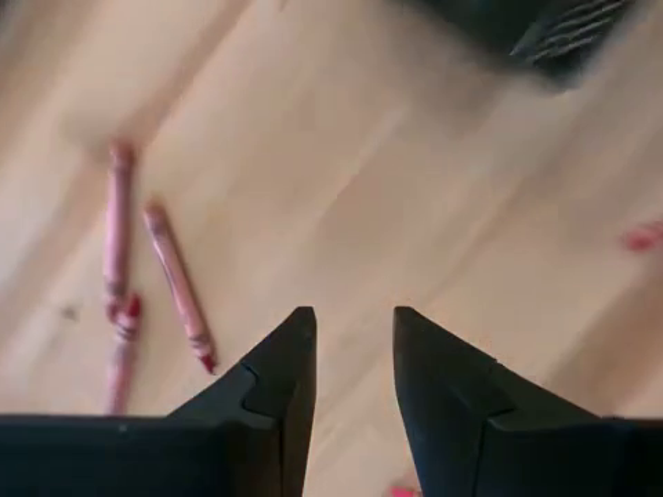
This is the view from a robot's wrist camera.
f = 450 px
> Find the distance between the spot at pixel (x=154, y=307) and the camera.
232 millimeters
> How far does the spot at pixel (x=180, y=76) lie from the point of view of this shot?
211 millimeters
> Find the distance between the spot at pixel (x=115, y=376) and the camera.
239 millimeters
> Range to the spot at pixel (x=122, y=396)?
241 millimeters
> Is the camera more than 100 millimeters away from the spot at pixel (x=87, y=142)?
yes
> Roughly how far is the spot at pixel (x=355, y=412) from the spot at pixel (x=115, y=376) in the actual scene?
132 millimeters
